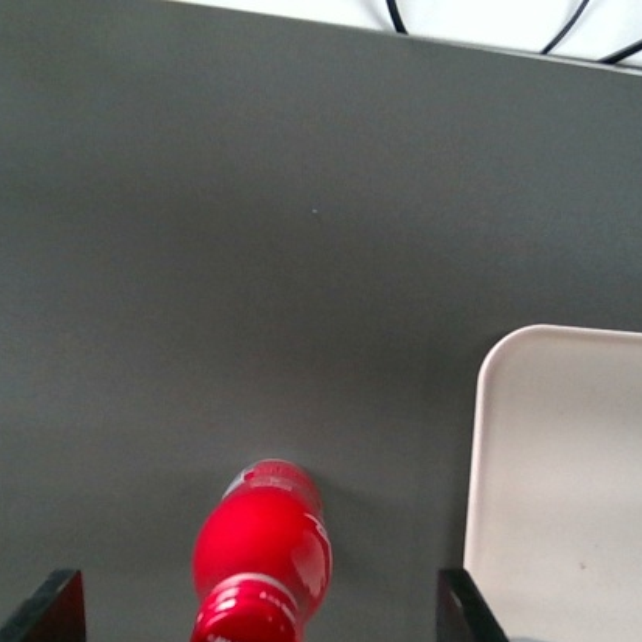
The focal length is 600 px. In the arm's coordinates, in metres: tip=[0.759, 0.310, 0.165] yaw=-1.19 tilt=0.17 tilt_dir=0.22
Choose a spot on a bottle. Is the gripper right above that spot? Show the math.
Bottle: at (261, 563)
Spot straight below the gripper: (253, 579)
Gap right in the image ≈ 0.002 m
Gap up in the image ≈ -0.001 m
Image right, in the arm's axes = (cos(yaw), sin(yaw)) = (cos(-1.19), sin(-1.19)) = (0.372, -0.928)
Image up, in the arm's axes = (-sin(yaw), cos(yaw)) = (0.928, 0.372)
Move = gap right × image right + gap up × image up = 0.002 × (0.372, -0.928) + (-0.001) × (0.928, 0.372) = (0.000, -0.002) m
Target = tip + move = (0.759, 0.310) + (0.000, -0.002) = (0.759, 0.308) m
Length of the move = √(0.000² + (-0.002)²) = 0.002 m
Lined up (within 0.02 m)? 0.002 < 0.02, so yes
